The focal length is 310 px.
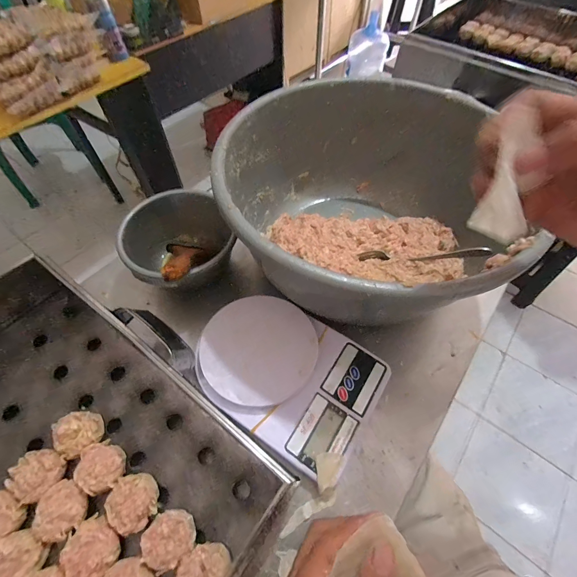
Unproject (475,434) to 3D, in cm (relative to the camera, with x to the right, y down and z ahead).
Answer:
(67.3, 52.8, 111.0)

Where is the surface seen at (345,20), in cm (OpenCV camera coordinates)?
(41.0, -191.4, 220.4)

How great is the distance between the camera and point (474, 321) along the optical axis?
1.369 ft

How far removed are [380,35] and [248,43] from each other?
1256 mm

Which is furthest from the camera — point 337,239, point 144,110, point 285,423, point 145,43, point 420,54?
point 144,110

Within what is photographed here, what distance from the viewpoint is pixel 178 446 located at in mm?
318

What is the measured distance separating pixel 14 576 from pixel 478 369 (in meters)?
1.333

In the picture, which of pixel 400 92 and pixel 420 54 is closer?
pixel 400 92

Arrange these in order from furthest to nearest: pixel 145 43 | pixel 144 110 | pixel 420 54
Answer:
1. pixel 144 110
2. pixel 145 43
3. pixel 420 54

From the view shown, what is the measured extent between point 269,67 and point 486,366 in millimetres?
1615

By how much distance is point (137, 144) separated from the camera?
4.053 feet

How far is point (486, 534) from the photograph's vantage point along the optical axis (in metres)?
0.942

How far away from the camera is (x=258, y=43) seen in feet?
4.430

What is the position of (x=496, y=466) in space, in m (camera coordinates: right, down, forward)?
(0.718, 0.615, 1.062)

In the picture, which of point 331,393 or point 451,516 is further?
point 451,516

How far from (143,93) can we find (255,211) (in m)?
1.017

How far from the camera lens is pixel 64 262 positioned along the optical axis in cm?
166.2

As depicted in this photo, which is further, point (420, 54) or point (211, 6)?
point (211, 6)

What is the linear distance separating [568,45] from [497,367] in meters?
1.016

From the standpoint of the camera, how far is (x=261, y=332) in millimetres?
367

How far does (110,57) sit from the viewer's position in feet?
3.099

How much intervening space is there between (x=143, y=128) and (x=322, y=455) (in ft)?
4.398

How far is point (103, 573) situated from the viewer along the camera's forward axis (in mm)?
252
